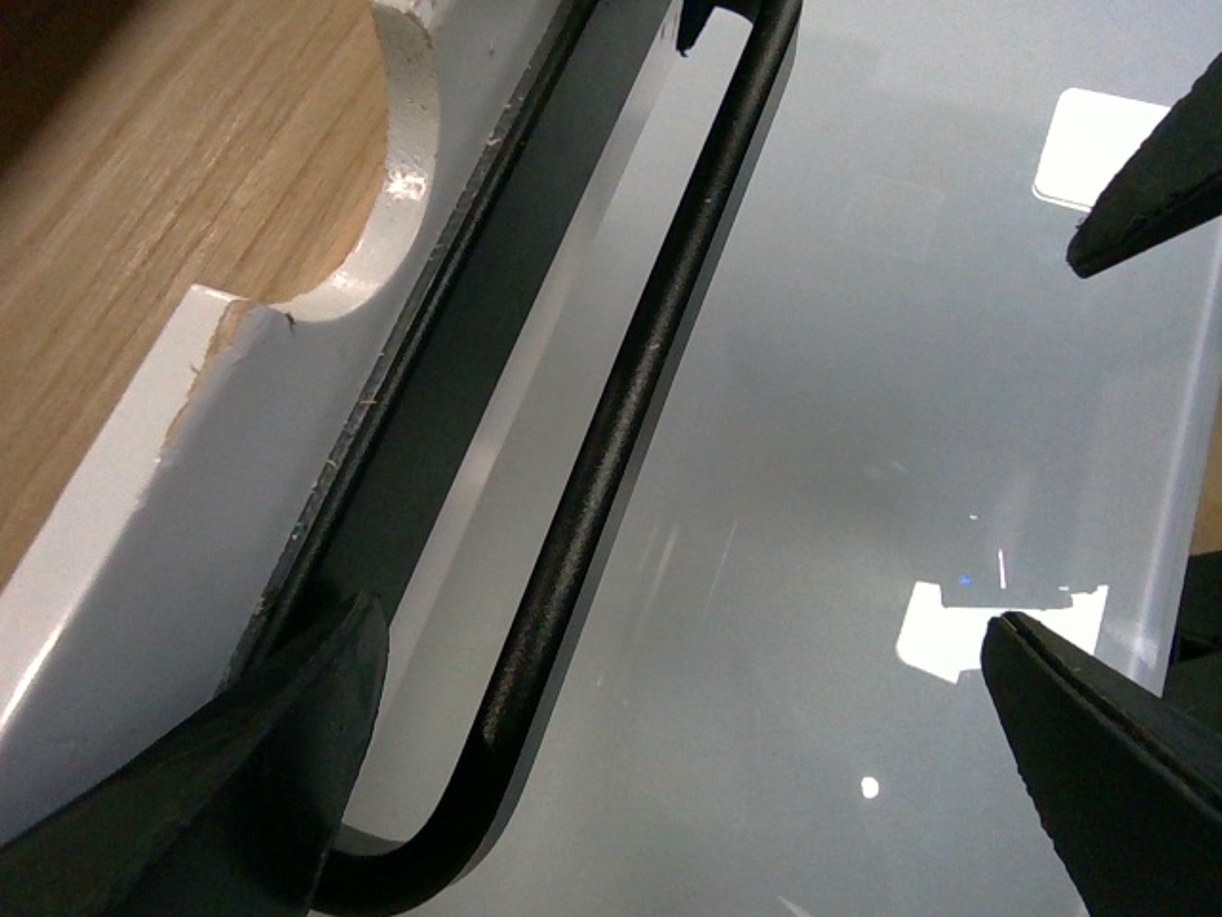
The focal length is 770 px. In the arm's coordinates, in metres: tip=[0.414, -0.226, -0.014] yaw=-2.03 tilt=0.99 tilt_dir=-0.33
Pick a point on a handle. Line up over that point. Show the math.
Handle: pixel (611, 440)
Going straight down, the gripper lands at: (722, 752)
Gap right in the image ≈ -0.008 m
Gap up in the image ≈ 0.022 m
Image right, in the arm's axes = (cos(yaw), sin(yaw)) = (cos(-2.03), sin(-2.03)) = (-0.443, -0.896)
Image up, in the arm's axes = (-sin(yaw), cos(yaw)) = (0.896, -0.443)
Move = gap right · image right + gap up · image up = -0.008 · (-0.443, -0.896) + 0.022 · (0.896, -0.443) = (0.023, -0.003) m
Goal = tip + move = (0.414, -0.226) + (0.023, -0.003) = (0.437, -0.229) m
Distance to move = √(0.023² + (-0.003)²) = 0.023 m
Lined up before the move (within 0.02 m)? 0.023 ≥ 0.02, so no
